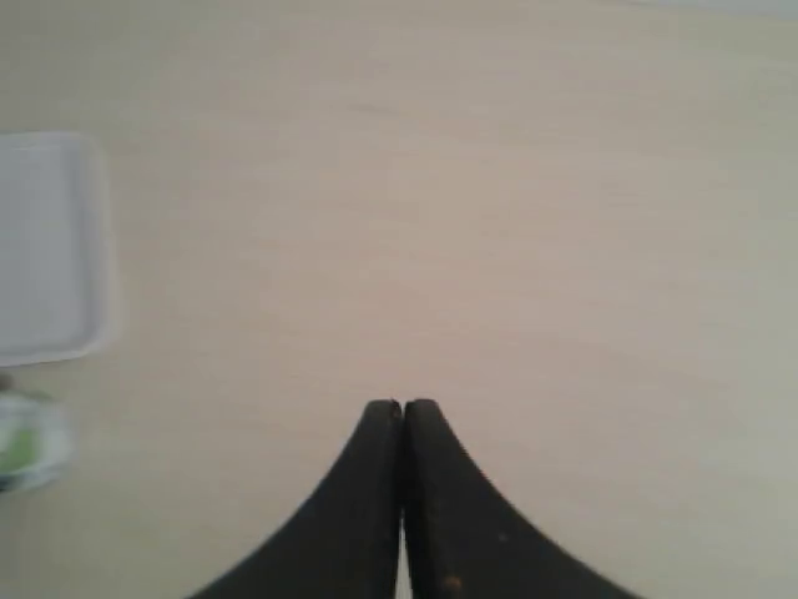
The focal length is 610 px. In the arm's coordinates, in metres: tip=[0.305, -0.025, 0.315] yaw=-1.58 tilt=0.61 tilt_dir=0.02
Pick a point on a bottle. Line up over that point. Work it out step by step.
Bottle: pixel (29, 454)
Spot straight below the gripper: (396, 439)
Offset right in the picture ≈ -0.232 m
Offset up in the picture ≈ -0.011 m
Picture right, in the arm's axes = (cos(yaw), sin(yaw)) = (cos(-1.58), sin(-1.58)) = (-0.009, -1.000)
Picture up, in the arm's axes = (-sin(yaw), cos(yaw)) = (1.000, -0.009)
Move = offset right × picture right + offset up × picture up = -0.232 × (-0.009, -1.000) + (-0.011) × (1.000, -0.009) = (-0.009, 0.232) m
Target = tip + move = (0.305, -0.025) + (-0.009, 0.232) = (0.296, 0.207) m
Length of the move = √((-0.009)² + 0.232²) = 0.232 m
Lined up already (within 0.02 m)? 0.232 ≥ 0.02, so no
